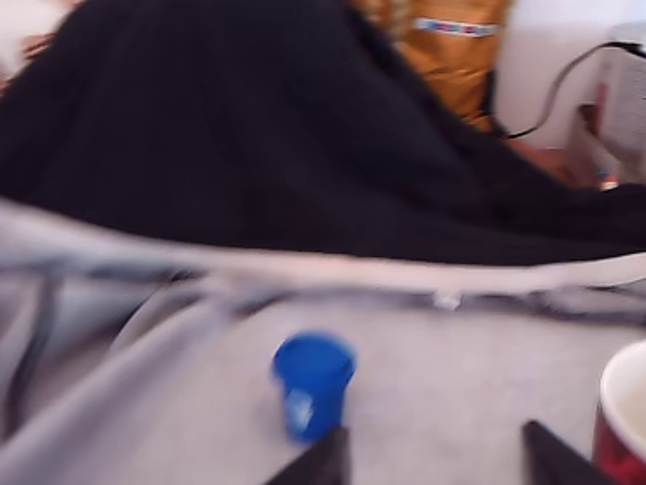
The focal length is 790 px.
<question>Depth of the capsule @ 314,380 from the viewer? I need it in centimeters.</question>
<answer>34cm</answer>
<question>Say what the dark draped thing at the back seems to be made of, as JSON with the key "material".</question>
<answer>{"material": "fabric"}</answer>
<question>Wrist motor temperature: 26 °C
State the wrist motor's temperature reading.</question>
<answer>26 °C</answer>
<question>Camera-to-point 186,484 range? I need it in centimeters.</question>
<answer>33cm</answer>
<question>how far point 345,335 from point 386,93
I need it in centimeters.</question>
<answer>15cm</answer>
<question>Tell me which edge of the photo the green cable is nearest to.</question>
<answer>The right edge, but it's black.</answer>
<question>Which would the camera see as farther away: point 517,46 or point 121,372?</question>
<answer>Point 517,46</answer>
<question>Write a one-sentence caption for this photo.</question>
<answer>A gripper reaches over a pale, cloth-like surface with small containers on it.</answer>
